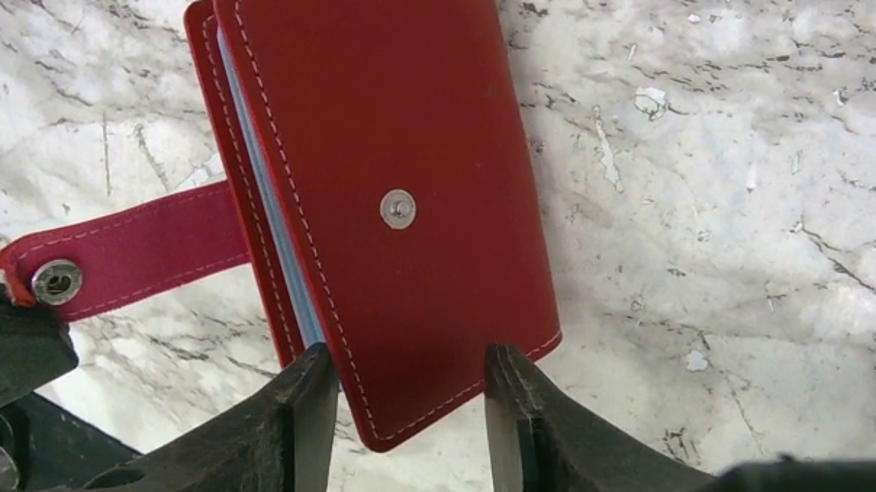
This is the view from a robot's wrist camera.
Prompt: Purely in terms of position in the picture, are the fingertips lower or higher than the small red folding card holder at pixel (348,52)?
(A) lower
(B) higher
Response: A

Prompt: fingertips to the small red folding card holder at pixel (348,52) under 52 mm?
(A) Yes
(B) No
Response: B

